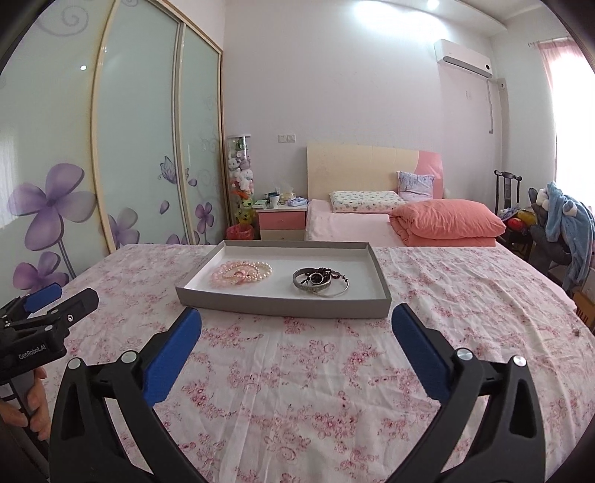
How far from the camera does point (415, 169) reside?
207.7 cm

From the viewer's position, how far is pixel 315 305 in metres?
0.295

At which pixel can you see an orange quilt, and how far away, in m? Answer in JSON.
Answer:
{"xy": [447, 221], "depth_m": 1.071}

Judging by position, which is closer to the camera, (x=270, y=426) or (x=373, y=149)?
(x=270, y=426)

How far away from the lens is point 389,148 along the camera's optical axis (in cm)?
205.4

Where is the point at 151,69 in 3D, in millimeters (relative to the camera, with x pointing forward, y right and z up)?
(930, -932, 1106)

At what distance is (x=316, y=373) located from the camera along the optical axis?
0.219 m

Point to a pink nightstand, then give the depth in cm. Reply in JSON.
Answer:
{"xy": [282, 221], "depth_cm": 209.6}

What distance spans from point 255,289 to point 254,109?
2.249 meters

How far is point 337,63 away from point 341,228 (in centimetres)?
177.9

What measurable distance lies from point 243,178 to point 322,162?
30.84 inches

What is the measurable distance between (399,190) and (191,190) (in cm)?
190.9

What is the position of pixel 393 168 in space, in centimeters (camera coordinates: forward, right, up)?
(210.1, 97.9, 74.2)

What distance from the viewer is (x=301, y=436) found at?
148 millimetres

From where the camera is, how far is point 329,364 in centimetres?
23.0

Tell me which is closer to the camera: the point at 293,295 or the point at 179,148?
the point at 293,295

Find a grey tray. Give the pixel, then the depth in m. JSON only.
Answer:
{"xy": [282, 305], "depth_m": 0.302}

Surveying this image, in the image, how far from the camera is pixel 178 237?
1.523 meters

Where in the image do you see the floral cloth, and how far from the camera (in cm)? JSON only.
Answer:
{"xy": [335, 372], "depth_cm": 21.8}

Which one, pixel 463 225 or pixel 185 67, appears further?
pixel 185 67

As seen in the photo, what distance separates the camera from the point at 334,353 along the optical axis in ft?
0.805
